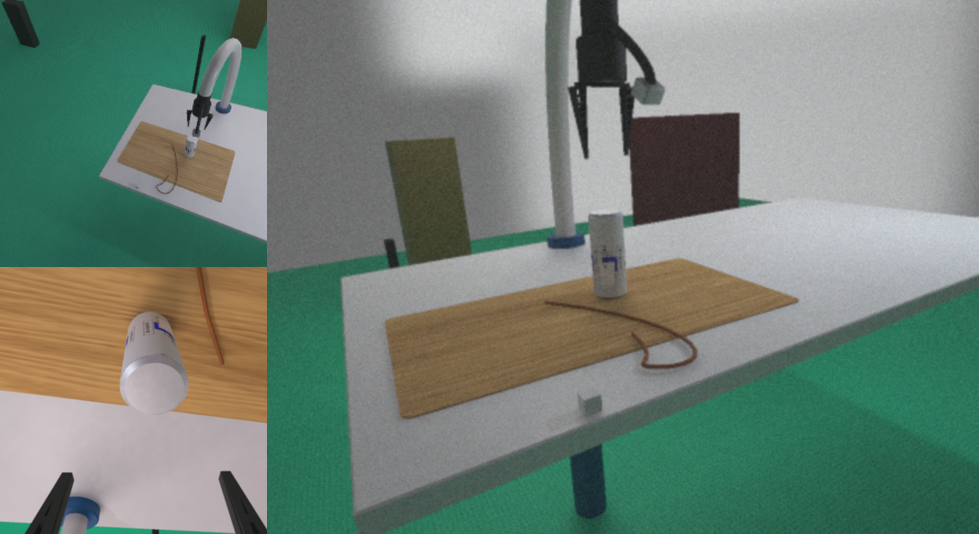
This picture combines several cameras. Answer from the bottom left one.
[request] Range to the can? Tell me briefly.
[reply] Around 168 mm.
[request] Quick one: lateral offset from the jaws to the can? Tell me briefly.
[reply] 5 mm to the right, approximately.
